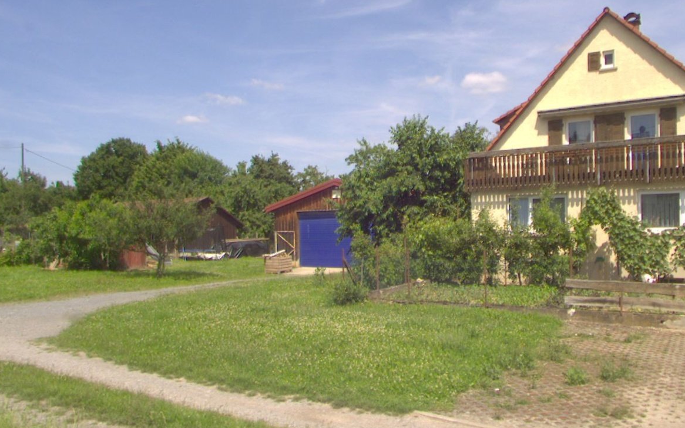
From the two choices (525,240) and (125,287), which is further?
(125,287)

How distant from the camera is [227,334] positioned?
10.2 meters

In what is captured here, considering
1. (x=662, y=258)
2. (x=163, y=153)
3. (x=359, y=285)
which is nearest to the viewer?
(x=359, y=285)

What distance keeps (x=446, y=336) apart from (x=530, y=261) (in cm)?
1058

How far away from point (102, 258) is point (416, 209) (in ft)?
52.9

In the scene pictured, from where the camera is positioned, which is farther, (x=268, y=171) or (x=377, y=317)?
(x=268, y=171)

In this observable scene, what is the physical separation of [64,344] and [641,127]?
1885cm

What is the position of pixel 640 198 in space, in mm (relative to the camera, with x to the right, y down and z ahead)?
(9431, -468, 17940)

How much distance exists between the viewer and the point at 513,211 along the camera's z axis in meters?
18.1

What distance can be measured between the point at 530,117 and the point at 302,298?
11.8 meters

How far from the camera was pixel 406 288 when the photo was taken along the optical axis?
55.6 feet

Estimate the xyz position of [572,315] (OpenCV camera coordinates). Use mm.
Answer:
(4909, 2083, 12085)

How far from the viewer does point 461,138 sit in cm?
2801

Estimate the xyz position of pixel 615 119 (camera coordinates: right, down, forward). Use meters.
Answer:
(9.57, -3.19, 19.98)

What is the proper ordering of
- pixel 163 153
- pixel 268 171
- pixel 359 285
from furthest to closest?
pixel 268 171
pixel 163 153
pixel 359 285

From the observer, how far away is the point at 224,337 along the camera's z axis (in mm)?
10045

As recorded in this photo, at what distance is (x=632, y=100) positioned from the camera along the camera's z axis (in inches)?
777

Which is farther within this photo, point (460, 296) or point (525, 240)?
point (525, 240)

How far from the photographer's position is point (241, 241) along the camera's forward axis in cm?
4641

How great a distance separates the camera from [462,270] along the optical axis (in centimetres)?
1925

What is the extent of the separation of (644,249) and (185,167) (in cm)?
4914

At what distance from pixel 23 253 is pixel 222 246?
12.2 meters

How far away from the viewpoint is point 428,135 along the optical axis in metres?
26.5
